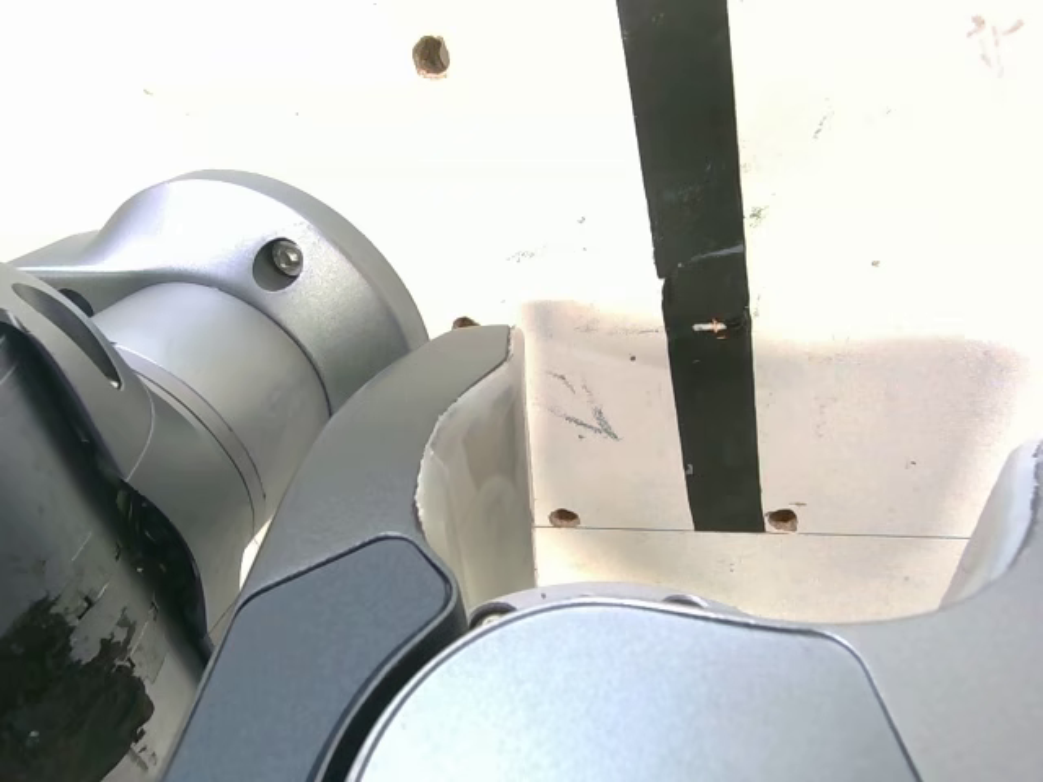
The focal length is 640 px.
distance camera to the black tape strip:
124 mm.
